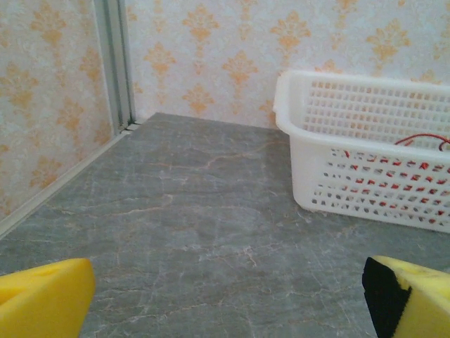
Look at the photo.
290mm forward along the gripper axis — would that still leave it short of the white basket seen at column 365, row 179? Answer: No.
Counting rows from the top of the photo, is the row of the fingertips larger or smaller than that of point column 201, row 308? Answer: Smaller.
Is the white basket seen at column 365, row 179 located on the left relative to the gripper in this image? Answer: No.
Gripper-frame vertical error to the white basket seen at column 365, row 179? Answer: 45mm down.
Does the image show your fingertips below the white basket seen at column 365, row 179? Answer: Yes.
